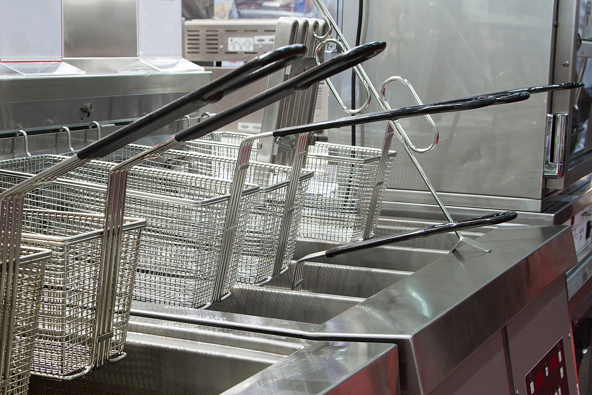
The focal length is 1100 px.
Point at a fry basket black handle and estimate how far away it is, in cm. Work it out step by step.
Position in the image: (401, 238)
Edges: (294, 269), (513, 211)
Apparent size = √((513 − 294)² + (269 − 211)²) = 227 px
Actual size ≈ 27.9 cm
Distance = focal length × actual size / apparent size = 1100 × 27.9 / 227 = 135.2 cm
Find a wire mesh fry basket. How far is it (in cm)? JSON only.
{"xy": [165, 213], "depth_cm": 122.8}
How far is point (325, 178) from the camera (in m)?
1.545
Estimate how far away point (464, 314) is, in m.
1.214
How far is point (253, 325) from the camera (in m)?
1.184
